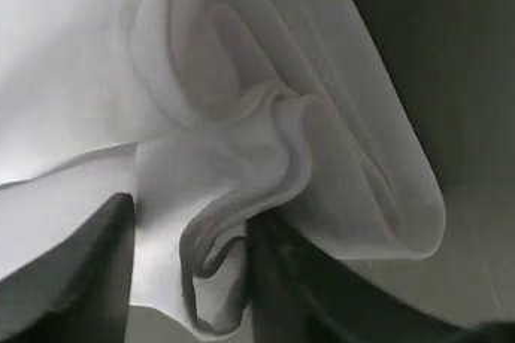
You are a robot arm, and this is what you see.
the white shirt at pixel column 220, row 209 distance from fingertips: 0.024 meters
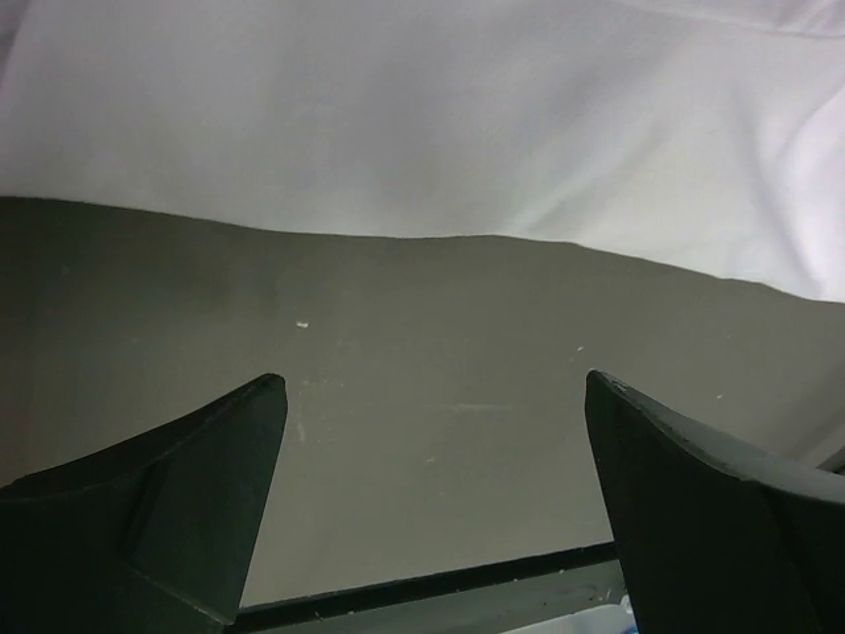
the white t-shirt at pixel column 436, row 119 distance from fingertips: 0.075 meters
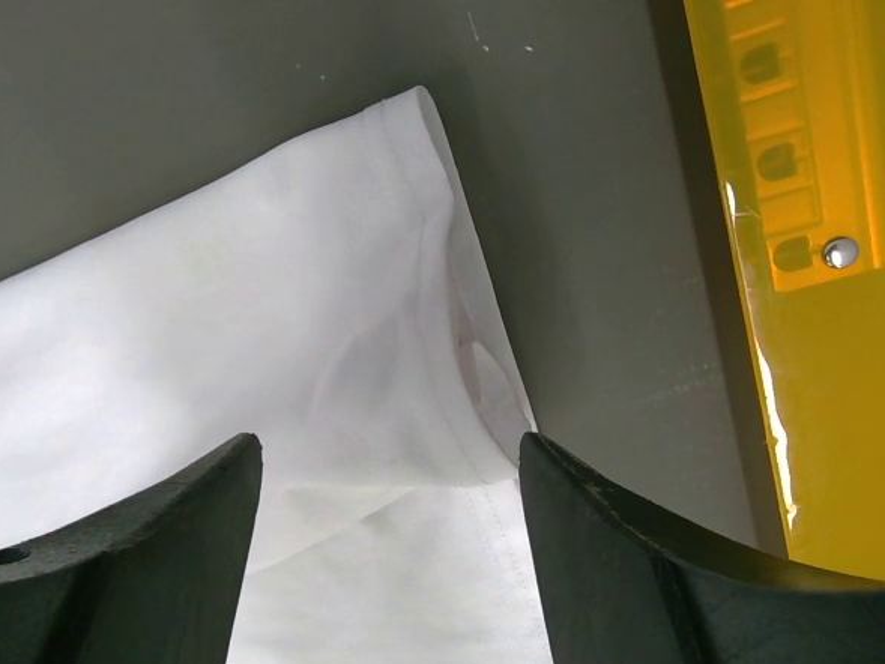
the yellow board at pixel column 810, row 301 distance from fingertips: 0.117 meters
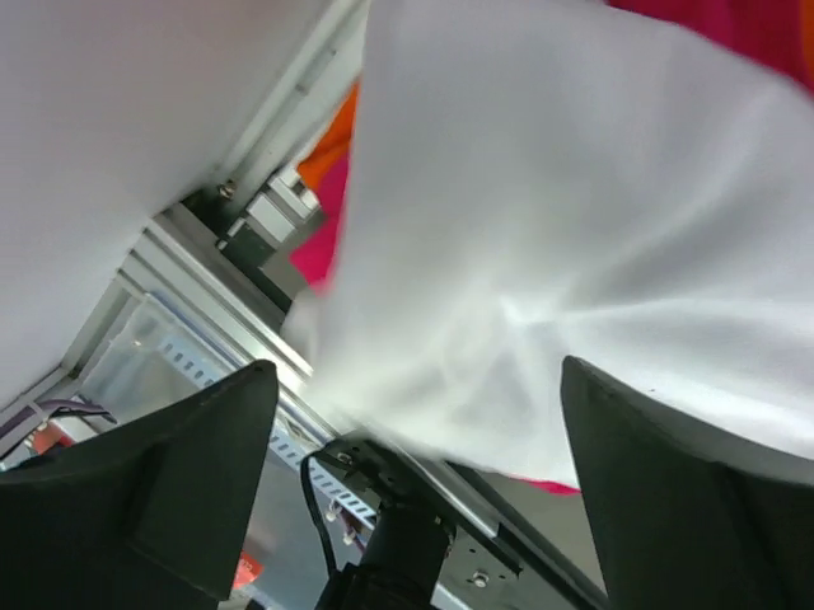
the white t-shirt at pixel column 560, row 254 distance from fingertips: 0.067 meters
